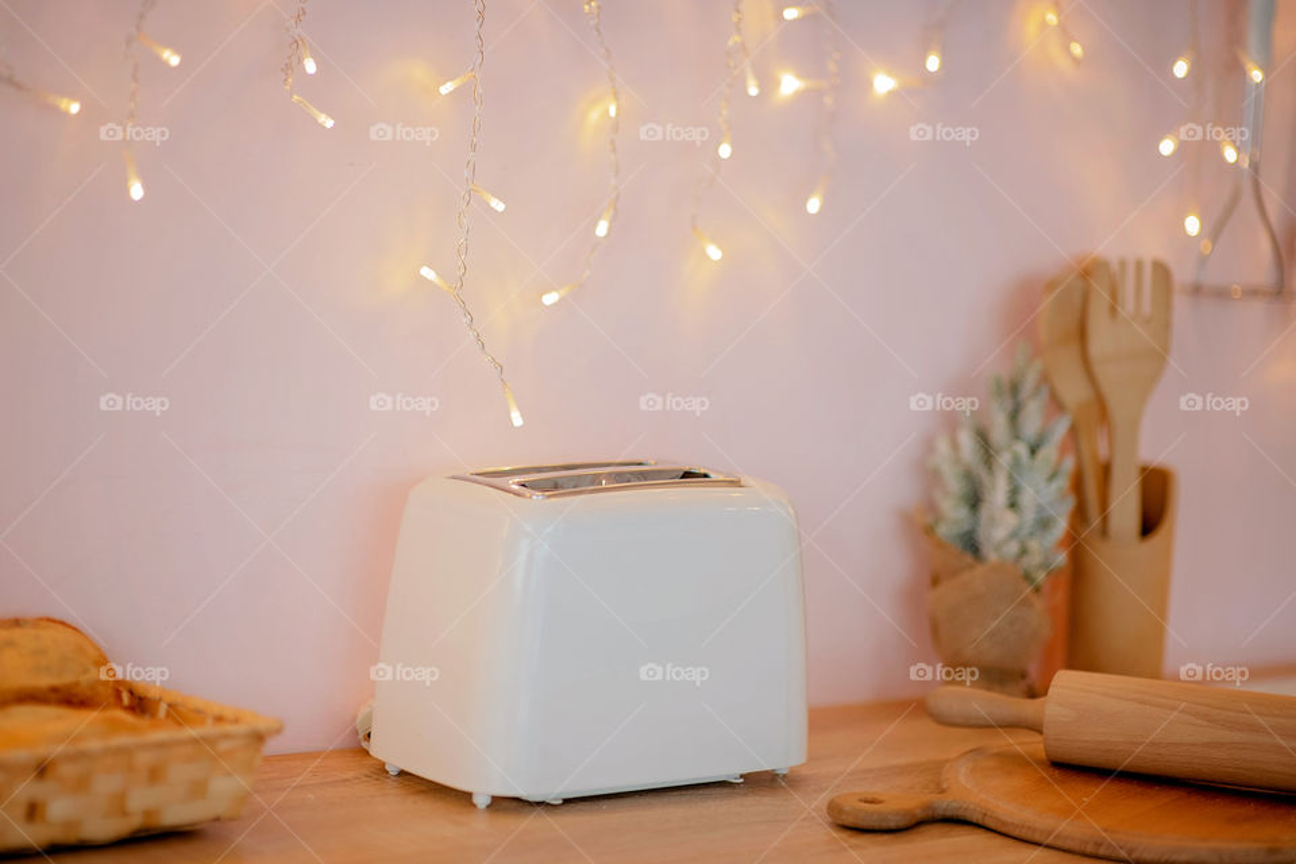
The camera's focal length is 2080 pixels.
I need to know which of the small artificial christmas tree at <1007, 477> and the white toaster at <593, 632> is farther from the camera.
the small artificial christmas tree
I need to know if the wooden fork at <1125, 373> is closer than 2m to the camera.
yes
How far from the camera would you say the rolling pin handle at <983, 709> is?
1.3m
the depth at the wooden utensil holder at <1125, 590>?
1.5m
So how far away from us is the chrome top of toaster at <594, 478> in this picture?
1.3m
What's the straight distance from the rolling pin handle at <983, 709> over to the wooden utensil holder at <1125, 590>?
0.2m
